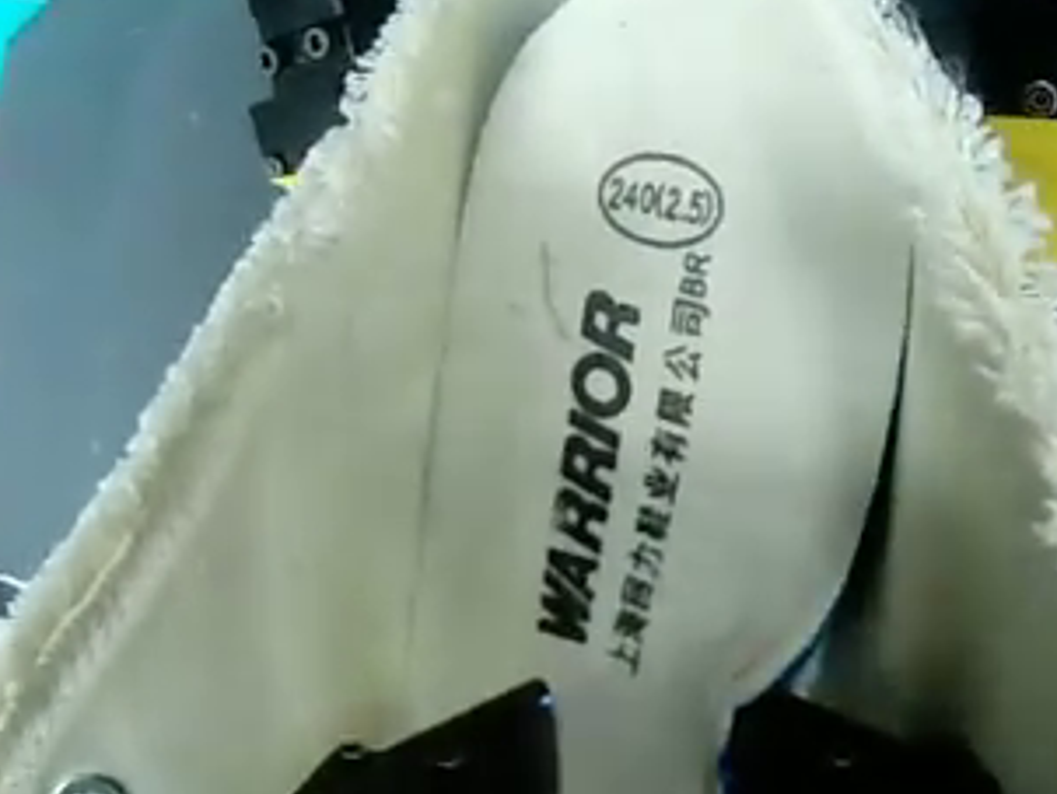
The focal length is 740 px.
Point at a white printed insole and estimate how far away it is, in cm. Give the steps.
Pixel: (677, 306)
Opposite edges: (427, 496), (857, 555)
Size in pixels = sqrt((857 - 427)^2 + (555 - 496)^2) = 434 px
Physical size: about 5.9 cm
Depth = focal length * physical size / size in pixels = 740 * 5.9 / 434 = 10.1 cm
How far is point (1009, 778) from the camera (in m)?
0.068
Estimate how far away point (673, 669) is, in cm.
9.9
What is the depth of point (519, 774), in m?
0.085
